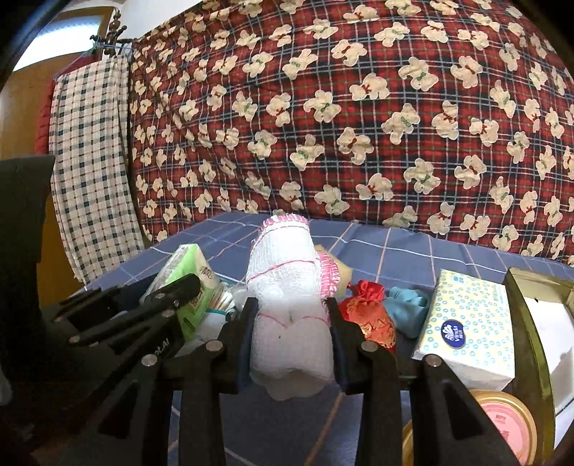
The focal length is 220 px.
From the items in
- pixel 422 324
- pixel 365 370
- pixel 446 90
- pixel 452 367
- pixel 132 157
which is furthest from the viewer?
pixel 132 157

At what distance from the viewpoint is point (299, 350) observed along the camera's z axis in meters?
0.080

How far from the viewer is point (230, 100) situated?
441 mm

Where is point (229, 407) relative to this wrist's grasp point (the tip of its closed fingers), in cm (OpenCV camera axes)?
(-4.9, 9.1, 0.7)

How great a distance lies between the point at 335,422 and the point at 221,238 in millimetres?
392

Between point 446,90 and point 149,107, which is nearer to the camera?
point 446,90

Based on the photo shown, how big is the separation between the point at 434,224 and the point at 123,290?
51.1 centimetres

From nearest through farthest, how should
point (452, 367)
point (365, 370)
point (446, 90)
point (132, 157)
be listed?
point (365, 370) → point (452, 367) → point (446, 90) → point (132, 157)

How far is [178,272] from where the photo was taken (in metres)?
0.151

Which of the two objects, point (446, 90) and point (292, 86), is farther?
point (292, 86)

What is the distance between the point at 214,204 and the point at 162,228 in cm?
30.0

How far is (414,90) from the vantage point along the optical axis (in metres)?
0.276

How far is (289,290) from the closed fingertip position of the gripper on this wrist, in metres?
0.025

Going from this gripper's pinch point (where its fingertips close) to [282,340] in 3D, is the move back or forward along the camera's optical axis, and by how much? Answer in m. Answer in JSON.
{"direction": "back", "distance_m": 0.044}

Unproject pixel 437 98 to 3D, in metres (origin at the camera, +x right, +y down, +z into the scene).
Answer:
(0.269, -0.271, 0.264)

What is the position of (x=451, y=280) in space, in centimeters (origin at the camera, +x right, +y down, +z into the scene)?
(16.7, 3.5, 18.1)

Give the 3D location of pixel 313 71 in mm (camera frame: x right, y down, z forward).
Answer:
(46, -351, 336)

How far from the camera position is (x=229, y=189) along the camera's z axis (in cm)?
60.0

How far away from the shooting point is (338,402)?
0.139 metres

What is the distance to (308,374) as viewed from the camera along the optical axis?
7.5 centimetres

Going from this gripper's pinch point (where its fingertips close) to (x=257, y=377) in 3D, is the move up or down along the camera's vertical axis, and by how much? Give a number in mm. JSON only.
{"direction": "down", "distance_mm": 20}

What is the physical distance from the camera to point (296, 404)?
14.0 centimetres

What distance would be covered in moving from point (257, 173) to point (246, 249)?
21.5 centimetres

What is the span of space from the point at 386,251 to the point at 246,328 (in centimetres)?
32.7

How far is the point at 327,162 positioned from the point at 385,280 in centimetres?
26.7

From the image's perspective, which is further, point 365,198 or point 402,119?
point 365,198

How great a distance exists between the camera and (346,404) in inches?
5.35
